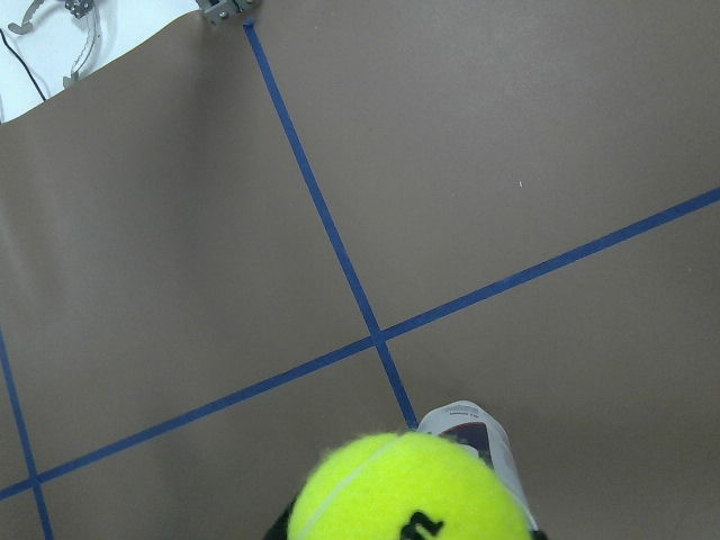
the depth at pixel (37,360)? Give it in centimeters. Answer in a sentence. It's roughly 56.6 cm from the lens.
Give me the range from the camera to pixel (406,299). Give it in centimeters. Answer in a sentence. I'd estimate 47.5 cm.
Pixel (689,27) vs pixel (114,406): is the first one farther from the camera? No
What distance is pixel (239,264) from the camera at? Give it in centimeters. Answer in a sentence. I'd estimate 52.0 cm.
